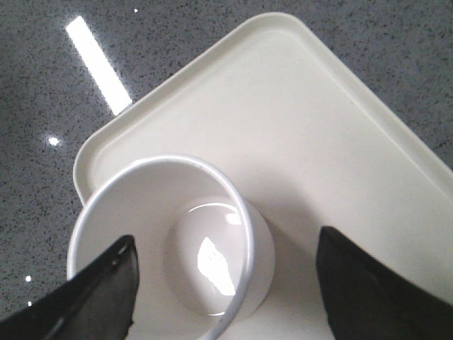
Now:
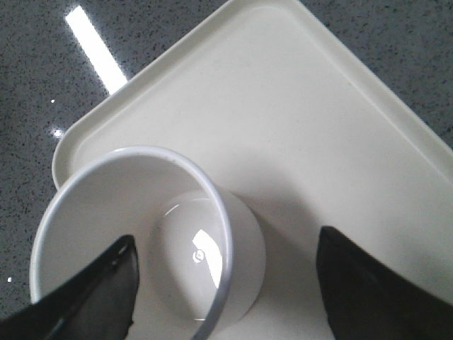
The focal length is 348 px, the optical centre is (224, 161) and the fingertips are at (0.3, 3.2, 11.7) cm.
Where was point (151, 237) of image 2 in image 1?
[167, 238]
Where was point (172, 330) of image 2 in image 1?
[187, 325]
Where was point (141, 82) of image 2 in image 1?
[159, 95]
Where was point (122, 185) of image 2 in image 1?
[147, 190]
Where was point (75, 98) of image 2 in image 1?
[94, 108]
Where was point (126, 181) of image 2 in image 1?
[151, 186]
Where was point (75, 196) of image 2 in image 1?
[106, 199]
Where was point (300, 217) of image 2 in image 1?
[306, 221]
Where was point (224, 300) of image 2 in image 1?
[243, 297]
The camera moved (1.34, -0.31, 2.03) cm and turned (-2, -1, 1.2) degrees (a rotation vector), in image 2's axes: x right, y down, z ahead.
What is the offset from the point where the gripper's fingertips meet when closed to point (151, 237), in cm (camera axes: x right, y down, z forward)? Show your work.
In image 1: (167, 238)
Lens distortion: small
Corrected for the turn = (167, 238) rotated by (2, 1, -1.2) degrees = (175, 226)
Disparity in x = 175 − 151 = 24 px
Pixels from centre = 175 − 224 = -49 px
Depth = (focal length × move right − pixels from centre × move ahead) ÷ disparity = (348 × 1.34 − (-49) × 2.03) ÷ 24 = (466.32 − (-99.47)) ÷ 24 = 565.79 ÷ 24 = 23.6 cm
Right of the camera = (x − centre x) × depth ÷ focal length = (151 − 224) × 23.6 ÷ 348 = -5.0 cm
Down from the camera = (y − centre y) × depth ÷ focal length = (237 − 161) × 23.6 ÷ 348 = 5.2 cm
Offset = (right, down, depth) − fingertips = (-5.0, 5.2, 23.6) − (0.3, 3.2, 11.7) = (-5.3, 2.0, 11.9) cm
Between the fingers? no
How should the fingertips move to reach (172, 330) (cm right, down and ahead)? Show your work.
In image 1: (187, 325)
Lens distortion: small
Corrected for the turn = (187, 325) rotated by (2, 1, -1.2) degrees = (197, 311)
Disparity in x = 197 − 172 = 25 px
Pixels from centre = 197 − 224 = -27 px
Depth = (focal length × move right − pixels from centre × move ahead) ÷ disparity = (348 × 1.34 − (-27) × 2.03) ÷ 25 = (466.32 − (-54.81)) ÷ 25 = 521.13 ÷ 25 = 20.8 cm
Right of the camera = (x − centre x) × depth ÷ focal length = (172 − 224) × 20.8 ÷ 348 = -3.1 cm
Down from the camera = (y − centre y) × depth ÷ focal length = (330 − 161) × 20.8 ÷ 348 = 10.1 cm
Offset = (right, down, depth) − fingertips = (-3.1, 10.1, 20.8) − (0.3, 3.2, 11.7) = (-3.4, 6.9, 9.1) cm
Between the fingers? no
